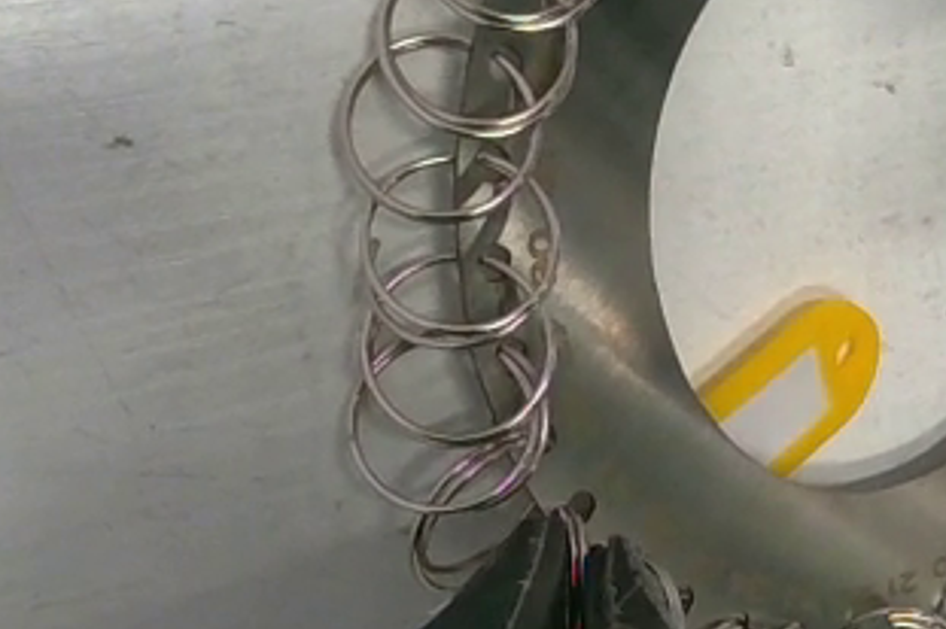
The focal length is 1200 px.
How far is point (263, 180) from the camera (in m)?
0.14
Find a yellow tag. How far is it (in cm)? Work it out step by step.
Position in the image: (798, 381)
Edge pixels: (737, 439), (868, 316)
Size in pixels = √((868 − 737)² + (439 − 316)²) = 180 px
Real size ≈ 2.8 cm
Distance from the camera = focal length × real size ÷ size in pixels = 1200 × 2.8 ÷ 180 = 18.7 cm
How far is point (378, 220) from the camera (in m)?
0.14
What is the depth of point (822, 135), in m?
0.17
